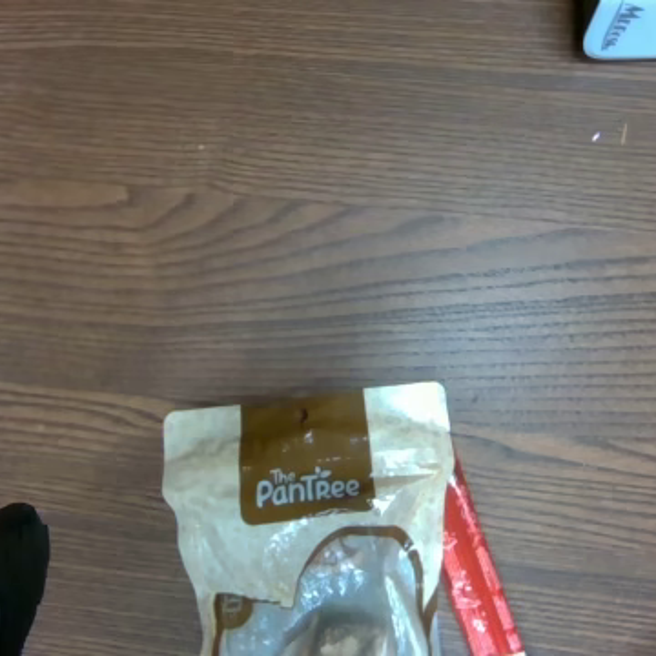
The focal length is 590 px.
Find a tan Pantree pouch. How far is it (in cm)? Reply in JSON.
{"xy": [307, 476], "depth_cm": 30.7}
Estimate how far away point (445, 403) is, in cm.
33.4
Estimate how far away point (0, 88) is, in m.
0.360
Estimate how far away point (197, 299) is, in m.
0.343
